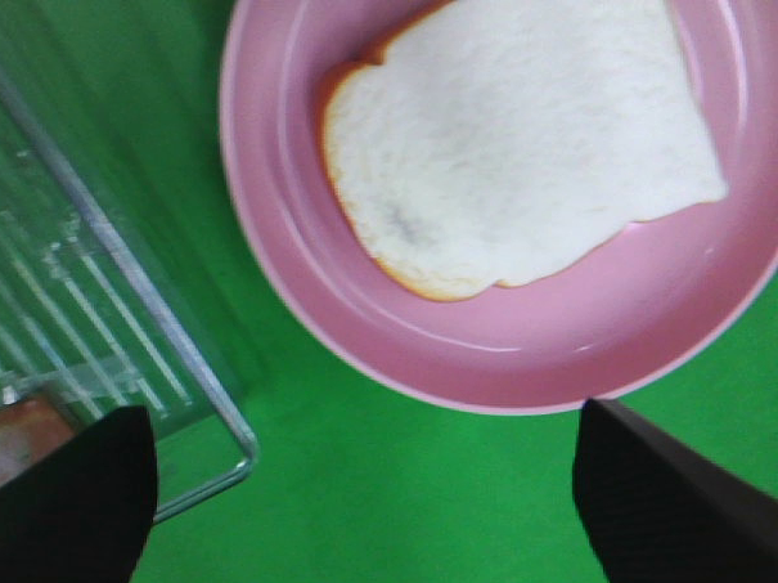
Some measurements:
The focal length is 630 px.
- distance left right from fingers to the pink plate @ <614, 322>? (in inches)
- right 4.1 in
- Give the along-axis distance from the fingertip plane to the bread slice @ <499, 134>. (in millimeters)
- 116 mm
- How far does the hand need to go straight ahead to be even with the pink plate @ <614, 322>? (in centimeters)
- 13.4 cm
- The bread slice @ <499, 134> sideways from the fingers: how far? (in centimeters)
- right 4.8 cm
